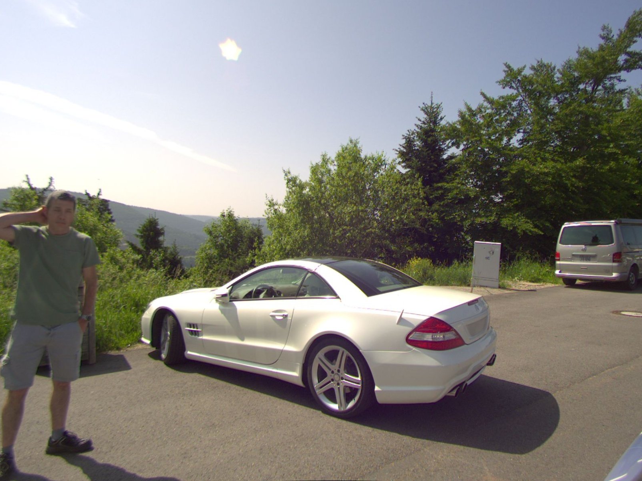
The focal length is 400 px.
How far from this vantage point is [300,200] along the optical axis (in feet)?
56.0

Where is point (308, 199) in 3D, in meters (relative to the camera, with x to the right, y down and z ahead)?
(-0.56, -1.82, 18.40)

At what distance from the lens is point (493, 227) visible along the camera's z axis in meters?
18.7

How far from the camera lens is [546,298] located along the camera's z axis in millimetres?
9648

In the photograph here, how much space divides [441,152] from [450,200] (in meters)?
2.94

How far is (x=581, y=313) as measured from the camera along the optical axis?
7702 mm

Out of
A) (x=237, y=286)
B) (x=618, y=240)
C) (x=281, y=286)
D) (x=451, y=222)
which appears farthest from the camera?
(x=451, y=222)

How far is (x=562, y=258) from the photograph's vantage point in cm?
1189

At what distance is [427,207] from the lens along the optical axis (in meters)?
17.8

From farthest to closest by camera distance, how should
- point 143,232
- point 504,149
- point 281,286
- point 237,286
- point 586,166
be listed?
point 143,232 > point 586,166 > point 504,149 > point 281,286 > point 237,286

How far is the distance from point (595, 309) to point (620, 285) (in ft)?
15.7

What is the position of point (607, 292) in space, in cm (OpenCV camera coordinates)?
(756, 132, 1029)

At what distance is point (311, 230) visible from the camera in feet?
57.2

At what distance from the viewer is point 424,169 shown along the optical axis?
62.4 ft

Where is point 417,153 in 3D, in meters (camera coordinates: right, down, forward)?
(4.57, -3.99, 18.76)

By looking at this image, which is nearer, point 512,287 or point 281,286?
point 281,286

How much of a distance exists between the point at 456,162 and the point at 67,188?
60.8ft

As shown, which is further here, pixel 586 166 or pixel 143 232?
pixel 143 232

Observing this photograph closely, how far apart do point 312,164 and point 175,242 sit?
21994mm

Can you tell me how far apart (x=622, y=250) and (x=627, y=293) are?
114 cm

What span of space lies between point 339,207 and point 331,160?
3.63m

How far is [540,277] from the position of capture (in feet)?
43.6

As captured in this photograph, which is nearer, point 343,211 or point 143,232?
point 343,211
